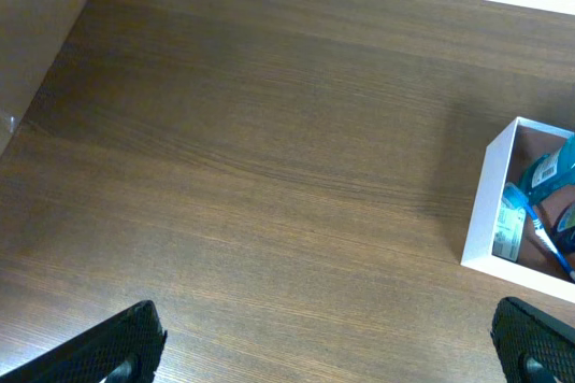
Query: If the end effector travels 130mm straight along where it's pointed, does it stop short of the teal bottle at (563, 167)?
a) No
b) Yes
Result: b)
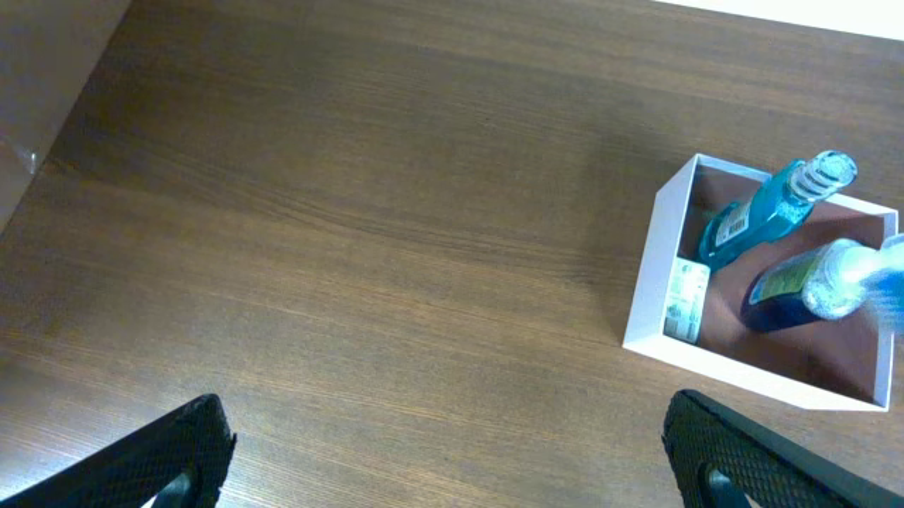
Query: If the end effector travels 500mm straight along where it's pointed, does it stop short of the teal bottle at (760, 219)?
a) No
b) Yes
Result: a)
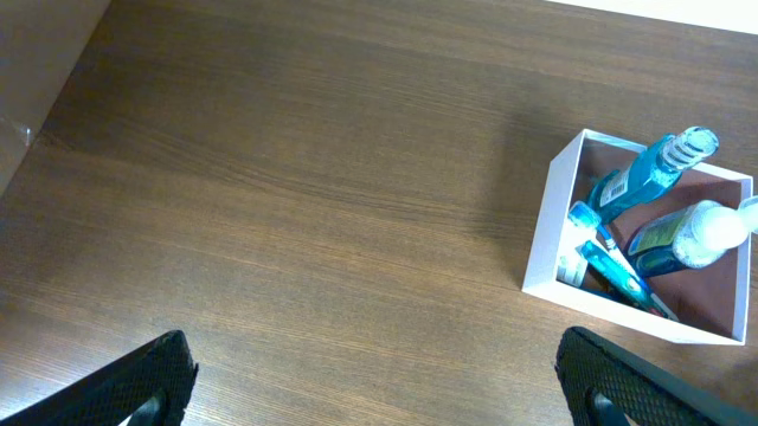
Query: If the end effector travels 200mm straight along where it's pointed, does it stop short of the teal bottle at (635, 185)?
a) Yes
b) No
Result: a)
